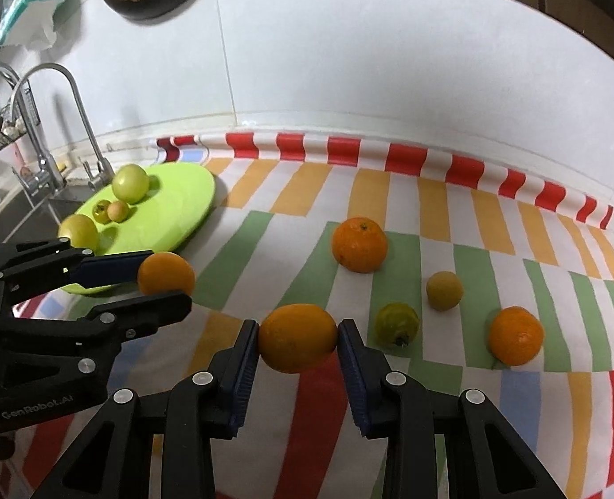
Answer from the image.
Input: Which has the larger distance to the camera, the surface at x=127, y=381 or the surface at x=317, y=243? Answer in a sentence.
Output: The surface at x=317, y=243 lies farther out.
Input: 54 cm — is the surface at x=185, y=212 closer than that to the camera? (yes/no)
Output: yes
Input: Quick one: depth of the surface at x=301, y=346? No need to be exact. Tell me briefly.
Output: 11 cm or so.
